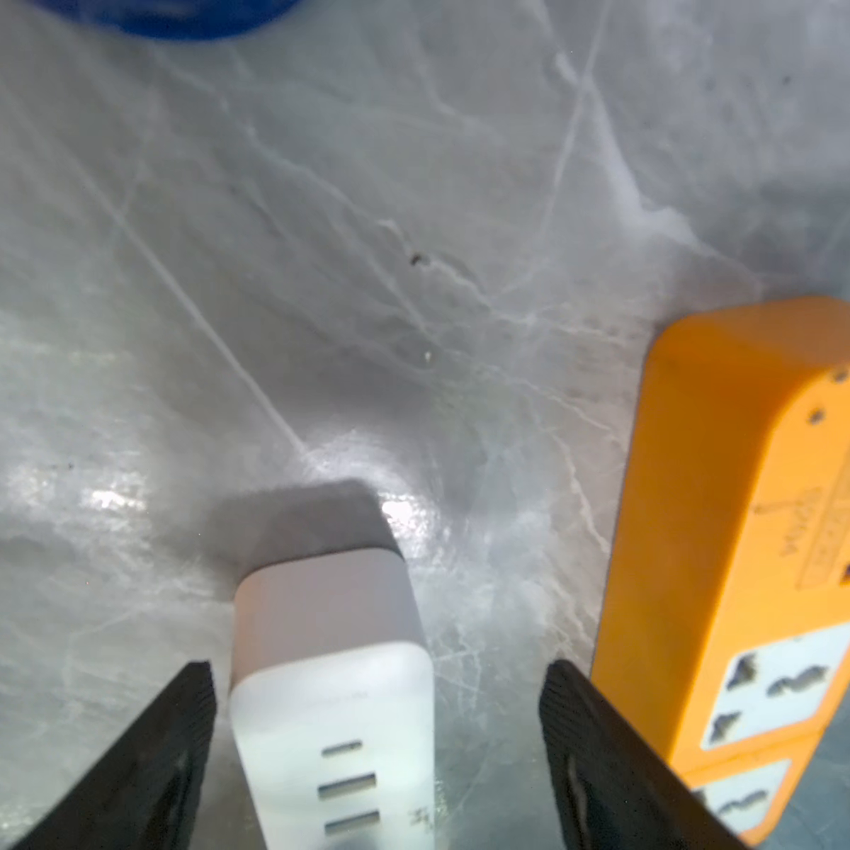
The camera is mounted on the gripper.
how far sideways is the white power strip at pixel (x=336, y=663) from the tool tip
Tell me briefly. It comes to 0.3 inches left.
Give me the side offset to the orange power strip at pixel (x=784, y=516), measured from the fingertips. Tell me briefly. That's 2.9 inches right.
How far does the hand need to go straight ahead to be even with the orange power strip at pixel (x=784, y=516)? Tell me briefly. The orange power strip at pixel (x=784, y=516): 0.3 inches.
